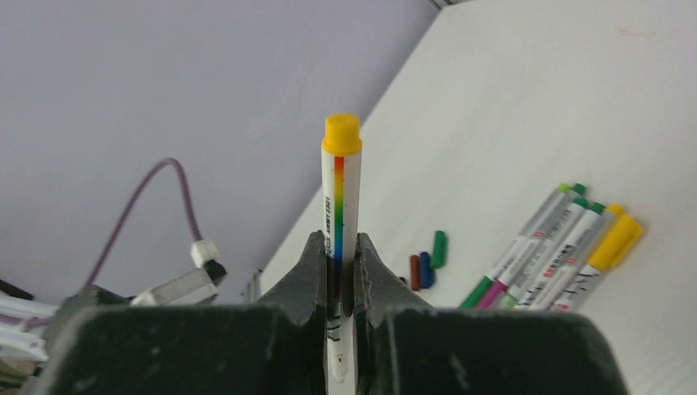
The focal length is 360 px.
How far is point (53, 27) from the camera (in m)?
0.593
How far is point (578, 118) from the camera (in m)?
0.321
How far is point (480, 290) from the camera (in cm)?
30.2
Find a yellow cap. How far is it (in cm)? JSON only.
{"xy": [342, 143], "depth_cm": 8.8}
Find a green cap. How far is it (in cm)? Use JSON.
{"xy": [596, 207], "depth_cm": 25.8}
